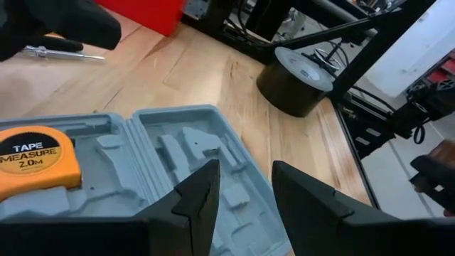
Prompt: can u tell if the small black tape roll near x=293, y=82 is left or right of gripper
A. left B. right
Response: B

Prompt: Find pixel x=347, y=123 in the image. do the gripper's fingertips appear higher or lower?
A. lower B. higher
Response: A

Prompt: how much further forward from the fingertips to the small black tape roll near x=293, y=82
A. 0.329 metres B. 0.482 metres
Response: A

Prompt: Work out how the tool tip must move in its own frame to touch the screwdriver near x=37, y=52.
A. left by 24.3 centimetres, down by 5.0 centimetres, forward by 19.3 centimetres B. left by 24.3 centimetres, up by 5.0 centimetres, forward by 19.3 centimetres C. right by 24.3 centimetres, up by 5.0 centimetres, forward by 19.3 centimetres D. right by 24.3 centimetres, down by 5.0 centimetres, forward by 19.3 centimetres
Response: B

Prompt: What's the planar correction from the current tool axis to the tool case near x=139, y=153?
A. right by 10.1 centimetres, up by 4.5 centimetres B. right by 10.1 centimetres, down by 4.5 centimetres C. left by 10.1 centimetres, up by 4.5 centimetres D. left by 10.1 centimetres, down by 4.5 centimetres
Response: D

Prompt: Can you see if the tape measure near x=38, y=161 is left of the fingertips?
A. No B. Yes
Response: B

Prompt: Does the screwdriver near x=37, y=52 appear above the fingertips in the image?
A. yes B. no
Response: A

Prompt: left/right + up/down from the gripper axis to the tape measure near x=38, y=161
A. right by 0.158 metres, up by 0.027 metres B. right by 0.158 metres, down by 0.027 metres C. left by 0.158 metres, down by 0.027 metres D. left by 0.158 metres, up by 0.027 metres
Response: C

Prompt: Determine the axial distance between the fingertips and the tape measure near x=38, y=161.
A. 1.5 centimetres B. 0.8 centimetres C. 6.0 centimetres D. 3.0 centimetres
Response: C

